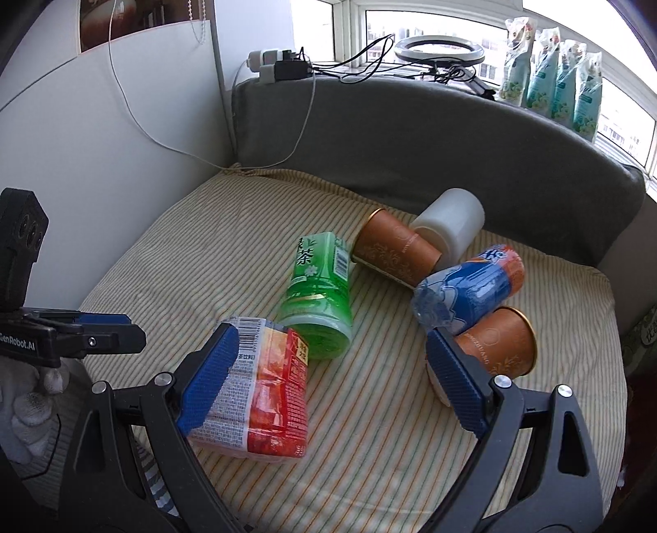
Work out whether the white cup seen at x=450, y=224 or the green tea cup seen at x=320, y=295 is the more distant one. The white cup.
So how far is the striped cushion seen at x=390, y=410 from the spot at pixel x=471, y=130, in millimeters? 368 millimetres.
Can you tell if the grey backrest seen at x=411, y=135 is more than 600 millimetres away from the camera? True or false? False.
